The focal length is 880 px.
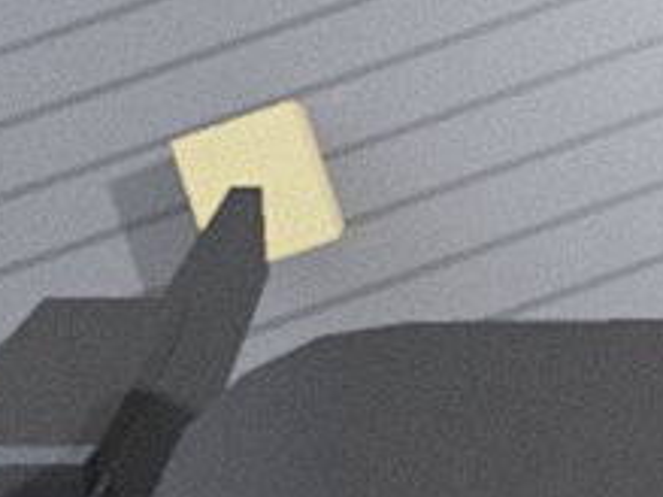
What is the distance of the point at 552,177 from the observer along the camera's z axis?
31.9cm

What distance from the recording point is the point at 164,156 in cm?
32.5

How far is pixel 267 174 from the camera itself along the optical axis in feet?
0.913

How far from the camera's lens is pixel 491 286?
32.4 cm

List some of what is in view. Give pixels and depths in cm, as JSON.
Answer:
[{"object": "block", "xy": [267, 162], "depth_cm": 27.8}]

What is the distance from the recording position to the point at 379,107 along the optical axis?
12.56 inches

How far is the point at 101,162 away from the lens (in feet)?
1.072

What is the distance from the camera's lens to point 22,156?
328mm

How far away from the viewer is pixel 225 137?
278mm
